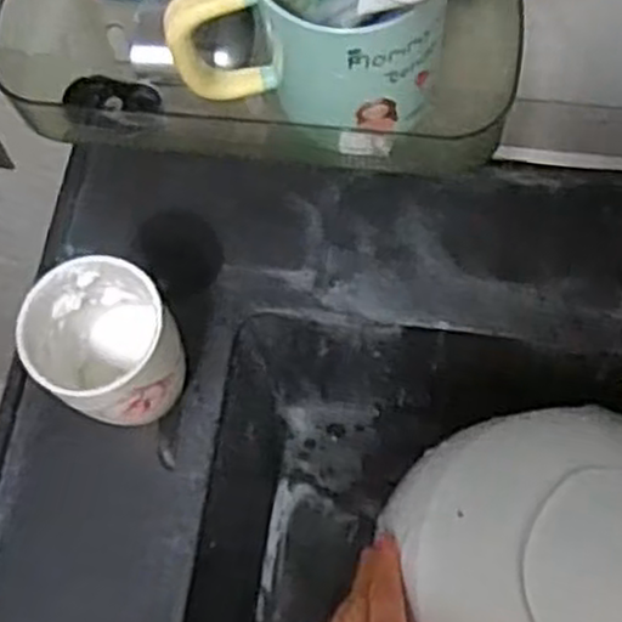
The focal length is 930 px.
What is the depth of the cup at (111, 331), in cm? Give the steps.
Endpoints: (14, 340), (182, 340)
True size ≈ 9.2 cm
Size in the image = 182 − 14 = 168 px
Depth = focal length × true size ÷ size in the image = 930 × 9.2 ÷ 168 = 50.9 cm
